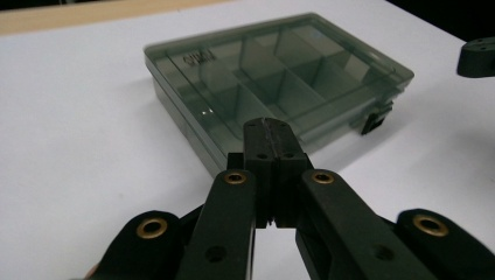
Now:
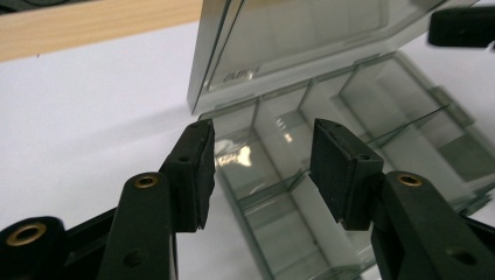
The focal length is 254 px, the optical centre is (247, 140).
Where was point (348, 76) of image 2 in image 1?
[277, 35]
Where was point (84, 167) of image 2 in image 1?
[39, 113]
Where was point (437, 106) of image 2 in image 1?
[348, 52]
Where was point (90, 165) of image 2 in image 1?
[45, 111]
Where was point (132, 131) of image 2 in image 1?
[88, 86]
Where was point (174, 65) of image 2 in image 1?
[128, 42]
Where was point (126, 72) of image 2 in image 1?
[82, 47]
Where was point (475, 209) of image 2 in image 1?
[385, 111]
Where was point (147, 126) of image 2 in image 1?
[103, 83]
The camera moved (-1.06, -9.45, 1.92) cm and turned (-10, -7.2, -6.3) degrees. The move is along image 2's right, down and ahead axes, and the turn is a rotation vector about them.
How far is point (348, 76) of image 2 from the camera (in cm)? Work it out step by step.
Same point in image 1: (277, 35)
Lens distortion: small
With the camera's turn undone = (277, 35) rotated by (10, 7.2, 6.3) degrees = (330, -19)
Parallax in y = -19 - 76 = -95 px
Pixels from centre = -19 - 140 = -159 px
Depth = (focal length * move down - pixels from centre * move ahead) / parallax = (254 * (-9.45) - (-159) * 1.92) / (-95) = (-2400.3 - (-305.28)) / (-95) = -2095.02 / (-95) = 22.1 cm
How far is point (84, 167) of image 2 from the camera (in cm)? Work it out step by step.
Same point in image 1: (39, 113)
Lens distortion: small
With the camera's turn undone = (39, 113) rotated by (10, 7.2, 6.3) degrees = (87, 51)
Parallax in y = 51 - 167 = -116 px
Pixels from centre = 51 - 140 = -89 px
Depth = (focal length * move down - pixels from centre * move ahead) / parallax = (254 * (-9.45) - (-89) * 1.92) / (-116) = (-2400.3 - (-170.88)) / (-116) = -2229.42 / (-116) = 19.2 cm
